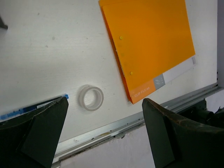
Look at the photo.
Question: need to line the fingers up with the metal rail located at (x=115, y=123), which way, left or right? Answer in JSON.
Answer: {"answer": "right"}

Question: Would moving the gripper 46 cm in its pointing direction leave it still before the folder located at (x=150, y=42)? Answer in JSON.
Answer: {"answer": false}

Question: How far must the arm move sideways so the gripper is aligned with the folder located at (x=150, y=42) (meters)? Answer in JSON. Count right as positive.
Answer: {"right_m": 0.114}

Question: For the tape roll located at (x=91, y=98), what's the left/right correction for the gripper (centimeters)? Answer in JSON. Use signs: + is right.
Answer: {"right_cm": -3.4}

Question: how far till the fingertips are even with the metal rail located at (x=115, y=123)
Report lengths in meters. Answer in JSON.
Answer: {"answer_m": 0.063}

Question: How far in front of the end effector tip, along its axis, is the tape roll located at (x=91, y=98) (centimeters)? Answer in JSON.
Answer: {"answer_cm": 8.6}

